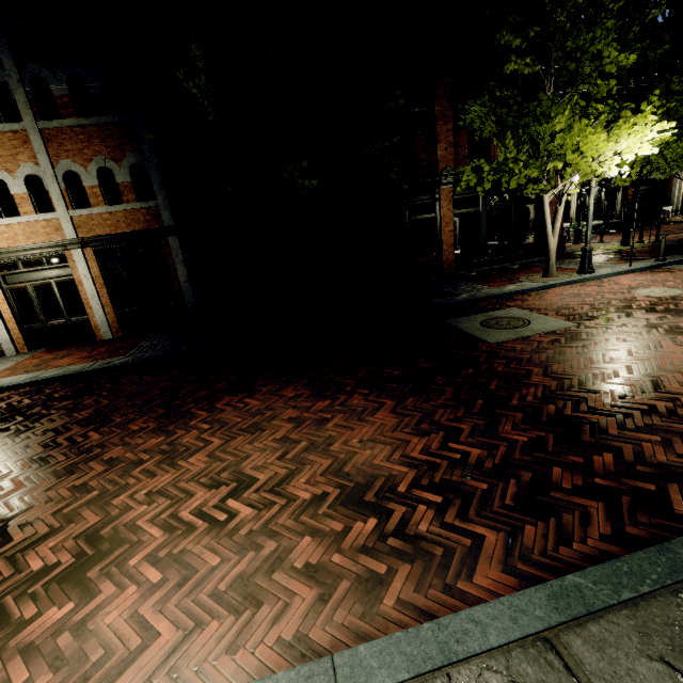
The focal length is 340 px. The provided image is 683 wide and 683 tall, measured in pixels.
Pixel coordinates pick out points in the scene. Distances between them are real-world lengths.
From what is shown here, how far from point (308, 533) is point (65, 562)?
227 centimetres

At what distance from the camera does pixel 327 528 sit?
3.10m

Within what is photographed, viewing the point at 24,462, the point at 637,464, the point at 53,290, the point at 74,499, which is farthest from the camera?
the point at 53,290

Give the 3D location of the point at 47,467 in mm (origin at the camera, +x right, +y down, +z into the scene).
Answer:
(-4089, 1759, 4750)

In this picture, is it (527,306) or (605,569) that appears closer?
(605,569)

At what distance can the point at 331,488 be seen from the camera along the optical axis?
3590mm

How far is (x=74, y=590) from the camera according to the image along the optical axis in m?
2.86

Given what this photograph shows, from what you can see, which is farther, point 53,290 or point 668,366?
point 53,290

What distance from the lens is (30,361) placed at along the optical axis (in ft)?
34.3

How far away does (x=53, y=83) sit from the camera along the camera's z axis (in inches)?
395

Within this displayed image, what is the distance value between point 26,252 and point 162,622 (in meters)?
13.1

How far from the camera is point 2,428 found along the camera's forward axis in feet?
20.5

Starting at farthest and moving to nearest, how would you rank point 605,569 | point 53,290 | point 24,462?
point 53,290
point 24,462
point 605,569

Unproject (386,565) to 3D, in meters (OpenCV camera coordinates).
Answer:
(0.36, 1.76, 2.69)

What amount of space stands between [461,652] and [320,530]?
1437 mm

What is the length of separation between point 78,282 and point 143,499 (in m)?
10.8

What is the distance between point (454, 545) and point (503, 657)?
859 millimetres

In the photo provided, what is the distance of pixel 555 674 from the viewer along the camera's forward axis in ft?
5.96

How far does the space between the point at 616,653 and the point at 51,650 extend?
12.0 feet

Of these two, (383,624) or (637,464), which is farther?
(637,464)

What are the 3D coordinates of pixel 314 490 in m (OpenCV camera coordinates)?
(-0.29, 1.57, 3.60)

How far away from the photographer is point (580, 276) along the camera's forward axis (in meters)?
10.8

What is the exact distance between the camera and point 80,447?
516 centimetres
